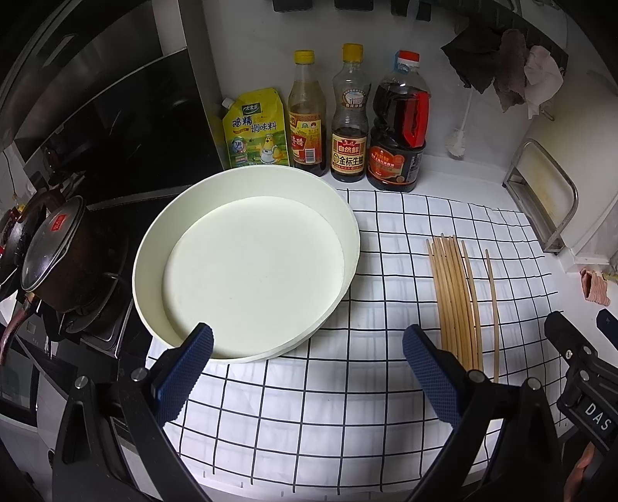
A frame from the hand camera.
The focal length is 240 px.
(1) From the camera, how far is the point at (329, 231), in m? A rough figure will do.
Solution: 0.33
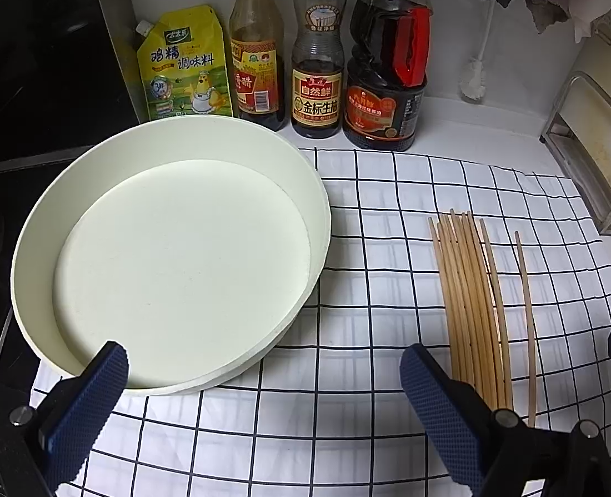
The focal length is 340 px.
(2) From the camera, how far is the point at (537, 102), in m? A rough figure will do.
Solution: 0.45
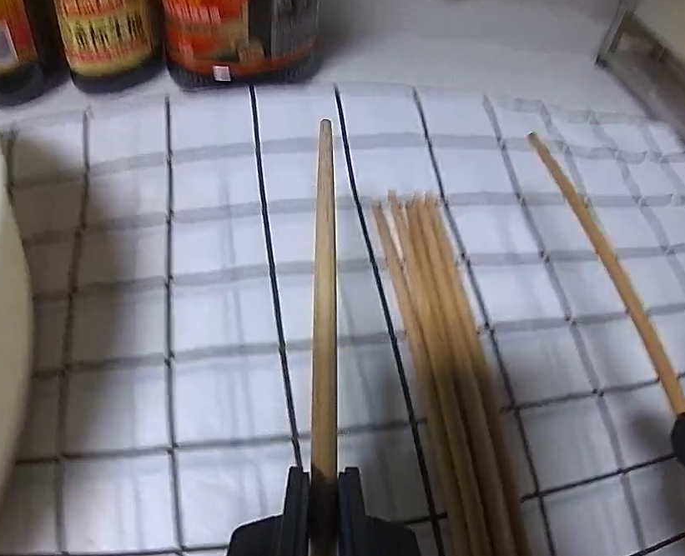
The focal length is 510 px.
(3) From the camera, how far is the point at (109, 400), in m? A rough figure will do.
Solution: 0.19
